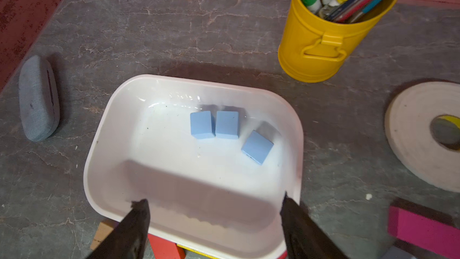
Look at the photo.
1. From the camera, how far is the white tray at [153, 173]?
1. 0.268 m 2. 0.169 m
1
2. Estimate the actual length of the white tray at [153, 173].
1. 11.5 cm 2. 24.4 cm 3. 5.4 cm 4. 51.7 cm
2
